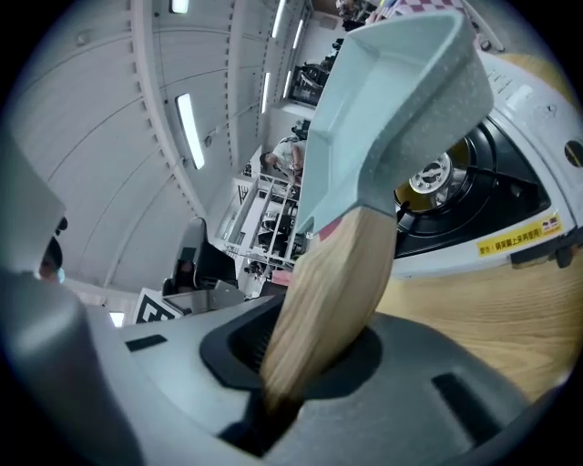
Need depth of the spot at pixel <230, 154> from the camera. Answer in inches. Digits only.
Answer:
138.6
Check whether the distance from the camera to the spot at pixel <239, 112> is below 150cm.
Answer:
no
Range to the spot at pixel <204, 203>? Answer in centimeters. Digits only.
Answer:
303.3
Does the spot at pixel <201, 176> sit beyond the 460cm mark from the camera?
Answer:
no
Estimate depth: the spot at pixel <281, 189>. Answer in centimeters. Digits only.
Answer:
375.6
